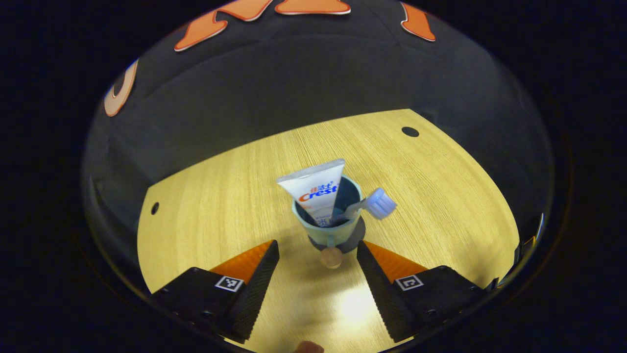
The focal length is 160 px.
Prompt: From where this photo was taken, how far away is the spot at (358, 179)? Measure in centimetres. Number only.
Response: 33.9

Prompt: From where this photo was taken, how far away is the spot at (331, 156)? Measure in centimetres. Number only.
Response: 38.6

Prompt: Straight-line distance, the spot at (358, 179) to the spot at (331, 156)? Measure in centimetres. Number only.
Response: 9.8

